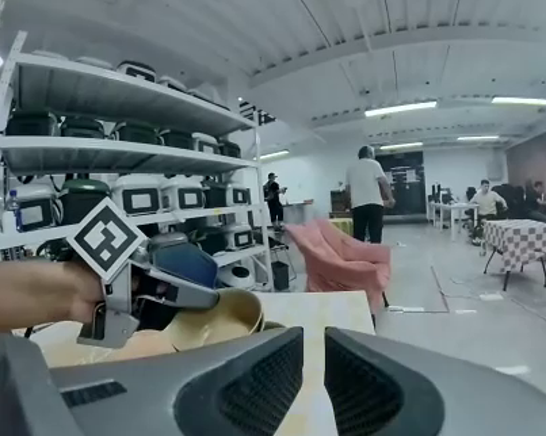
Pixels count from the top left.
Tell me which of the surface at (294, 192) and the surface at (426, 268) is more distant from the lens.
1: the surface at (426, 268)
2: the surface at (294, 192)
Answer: 2
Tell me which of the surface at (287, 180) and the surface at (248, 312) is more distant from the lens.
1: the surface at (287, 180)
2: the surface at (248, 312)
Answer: 1
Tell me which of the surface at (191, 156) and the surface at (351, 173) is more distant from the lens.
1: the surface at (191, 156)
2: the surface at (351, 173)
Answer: 2
